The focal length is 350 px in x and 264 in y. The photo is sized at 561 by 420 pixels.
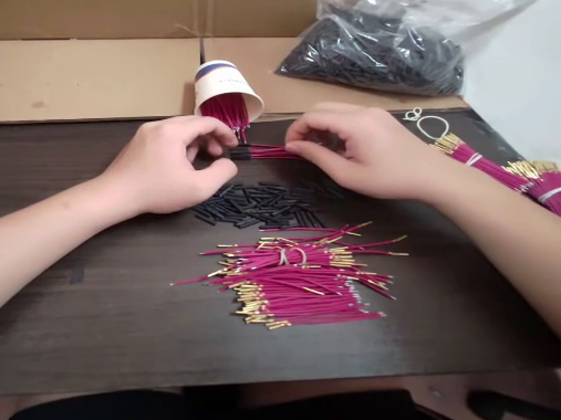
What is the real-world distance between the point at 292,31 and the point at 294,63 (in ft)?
0.385

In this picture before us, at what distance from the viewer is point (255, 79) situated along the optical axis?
429 mm

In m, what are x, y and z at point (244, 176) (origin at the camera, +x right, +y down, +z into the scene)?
(-0.036, -0.044, 0.358)

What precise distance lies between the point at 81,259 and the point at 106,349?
0.277 ft

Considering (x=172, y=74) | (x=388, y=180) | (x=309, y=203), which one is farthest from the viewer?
(x=172, y=74)

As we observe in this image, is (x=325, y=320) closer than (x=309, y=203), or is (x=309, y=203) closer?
(x=325, y=320)

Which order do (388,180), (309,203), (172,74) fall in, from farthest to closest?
(172,74)
(309,203)
(388,180)

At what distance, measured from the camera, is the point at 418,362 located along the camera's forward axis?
0.312m

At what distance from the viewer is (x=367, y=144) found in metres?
0.291

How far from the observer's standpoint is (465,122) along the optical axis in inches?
18.81

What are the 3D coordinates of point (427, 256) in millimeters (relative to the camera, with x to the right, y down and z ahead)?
(124, 48, 360)

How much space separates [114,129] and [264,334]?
11.29 inches

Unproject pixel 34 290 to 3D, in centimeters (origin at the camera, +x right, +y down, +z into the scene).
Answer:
(-19.1, 8.4, 27.0)

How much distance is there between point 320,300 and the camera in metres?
0.308

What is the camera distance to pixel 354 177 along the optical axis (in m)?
0.311

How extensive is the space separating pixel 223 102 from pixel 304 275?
246 mm

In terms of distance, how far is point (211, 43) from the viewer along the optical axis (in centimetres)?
44.2

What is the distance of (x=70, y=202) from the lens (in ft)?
0.806

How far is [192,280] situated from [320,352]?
11.0 centimetres

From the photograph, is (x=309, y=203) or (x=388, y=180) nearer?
(x=388, y=180)

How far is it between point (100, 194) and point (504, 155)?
0.446m

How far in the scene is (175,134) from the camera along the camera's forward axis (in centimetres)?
26.8
